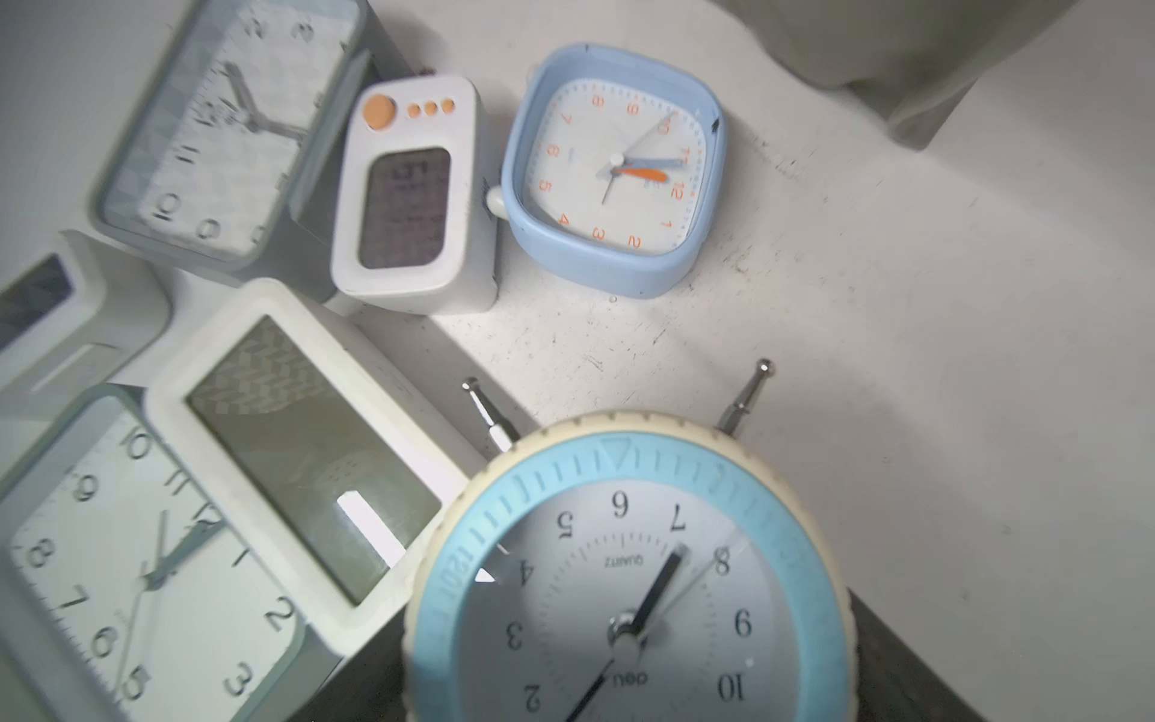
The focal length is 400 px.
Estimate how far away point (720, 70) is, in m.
0.23
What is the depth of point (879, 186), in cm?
21.5
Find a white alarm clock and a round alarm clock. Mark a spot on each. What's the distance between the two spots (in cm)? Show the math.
White alarm clock: at (114, 319), depth ≈ 19.3 cm
Round alarm clock: at (615, 151), depth ≈ 19.4 cm
Difference in the image plane ≈ 25.2 cm
Depth difference = 19.4 − 19.3 = 0.1 cm
Total distance = √(difference in the image plane² + depth difference²) = √(25.2² + 0.1²) = 25.2 cm
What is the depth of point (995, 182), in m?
0.21
